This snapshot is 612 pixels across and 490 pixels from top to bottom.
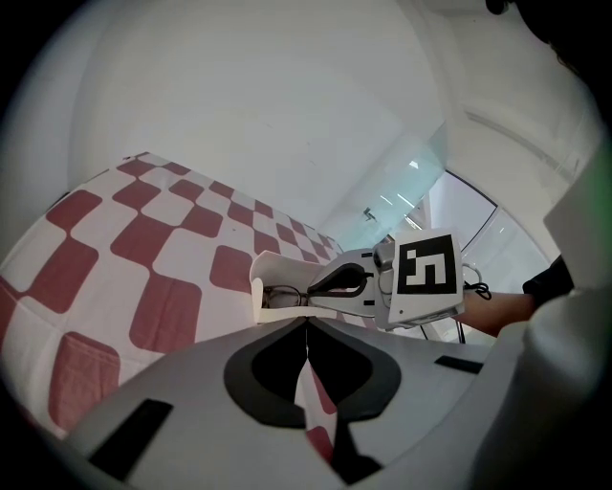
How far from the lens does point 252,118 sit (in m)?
0.634

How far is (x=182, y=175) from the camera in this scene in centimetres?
27.7

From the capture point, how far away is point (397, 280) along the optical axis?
0.120m

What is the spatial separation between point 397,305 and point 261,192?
105.7 centimetres

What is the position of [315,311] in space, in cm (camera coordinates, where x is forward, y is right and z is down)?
(23.0, 1.6, 11.1)

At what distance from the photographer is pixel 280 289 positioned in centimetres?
21.9

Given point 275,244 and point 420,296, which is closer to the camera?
point 420,296

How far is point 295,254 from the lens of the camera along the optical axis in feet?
1.195

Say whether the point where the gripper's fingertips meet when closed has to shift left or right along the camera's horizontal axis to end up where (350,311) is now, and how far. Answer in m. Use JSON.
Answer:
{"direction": "right", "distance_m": 0.048}

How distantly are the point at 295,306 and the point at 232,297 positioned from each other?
9.0 cm

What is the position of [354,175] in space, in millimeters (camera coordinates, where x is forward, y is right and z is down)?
(1163, 429, -619)

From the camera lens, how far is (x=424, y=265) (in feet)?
0.343

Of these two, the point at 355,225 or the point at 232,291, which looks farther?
the point at 355,225

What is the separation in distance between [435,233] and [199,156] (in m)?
1.055

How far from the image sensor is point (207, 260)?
0.613ft

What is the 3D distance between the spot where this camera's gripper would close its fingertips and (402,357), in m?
0.074

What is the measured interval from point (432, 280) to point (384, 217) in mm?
1866

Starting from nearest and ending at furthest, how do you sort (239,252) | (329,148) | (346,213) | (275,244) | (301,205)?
(239,252) < (275,244) < (329,148) < (301,205) < (346,213)

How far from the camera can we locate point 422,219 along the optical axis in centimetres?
310.5

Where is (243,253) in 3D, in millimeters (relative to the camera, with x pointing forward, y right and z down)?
(247, -112, 13)

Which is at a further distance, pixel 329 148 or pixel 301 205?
pixel 301 205

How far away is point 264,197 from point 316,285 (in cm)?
96.4

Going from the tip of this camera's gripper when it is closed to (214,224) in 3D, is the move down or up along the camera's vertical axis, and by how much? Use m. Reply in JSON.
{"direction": "up", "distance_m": 0.094}

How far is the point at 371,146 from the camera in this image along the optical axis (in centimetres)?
101.3

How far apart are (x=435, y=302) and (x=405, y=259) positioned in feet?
0.157

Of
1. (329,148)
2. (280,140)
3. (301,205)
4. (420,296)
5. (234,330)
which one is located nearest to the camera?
(420,296)

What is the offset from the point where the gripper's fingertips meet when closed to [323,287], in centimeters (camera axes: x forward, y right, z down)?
(10.0, 1.9, 0.9)
